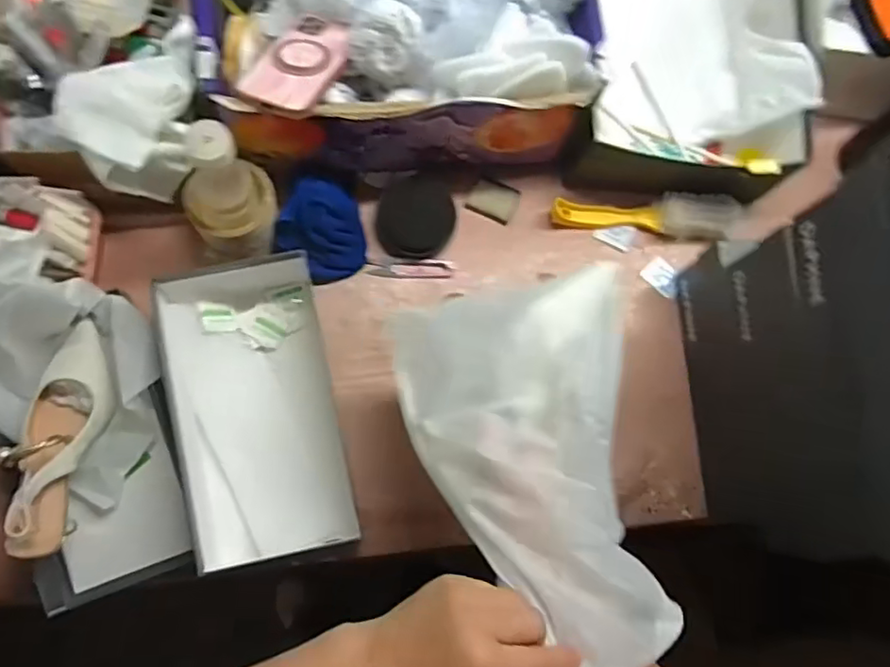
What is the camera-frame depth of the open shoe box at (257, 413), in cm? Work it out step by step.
Edges: (226, 266), (283, 557)
True span across the view ≈ 31.9 cm
Span in pixels = √((283 − 226)² + (557 − 266)²) = 297 px
Focal length ≈ 590 px
Distance from the camera = focal length × true span ÷ span in pixels = 590 × 31.9 ÷ 297 = 63.4 cm
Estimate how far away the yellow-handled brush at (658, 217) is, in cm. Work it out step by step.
Edges: (549, 211), (739, 220)
True span across the view ≈ 22.9 cm
Span in pixels = √((739 − 549)² + (220 − 211)²) = 190 px
Distance from the camera = focal length × true span ÷ span in pixels = 590 × 22.9 ÷ 190 = 71.1 cm
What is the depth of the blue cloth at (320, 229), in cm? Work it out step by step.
Edges: (319, 175), (319, 285)
True span across the view ≈ 12.3 cm
Span in pixels = 285 − 175 = 110 px
Distance from the camera = focal length × true span ÷ span in pixels = 590 × 12.3 ÷ 110 = 66.0 cm
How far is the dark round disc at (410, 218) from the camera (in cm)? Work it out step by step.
Edges: (415, 175), (415, 261)
True span across the view ≈ 10.0 cm
Span in pixels = 261 − 175 = 86 px
Distance from the camera = focal length × true span ÷ span in pixels = 590 × 10.0 ÷ 86 = 68.6 cm
